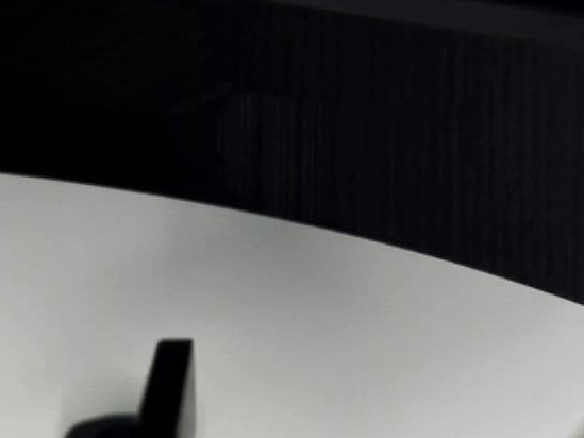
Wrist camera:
Work out whether point (417,360) or point (432,59) is the more distant one. Tell me briefly. -> Point (432,59), by depth.
Which of point (355,157) and point (321,269) is at the front, depth-wise? Tell me briefly. -> Closer: point (321,269)
From the camera, how far is point (539,263)? Tell me briefly. -> 1.30 meters or so.
Range to point (572,74)? Tell me briefly. -> Approximately 1.32 meters.
Depth to point (510,130), please. Tell me briefly. -> 1.28 meters from the camera.
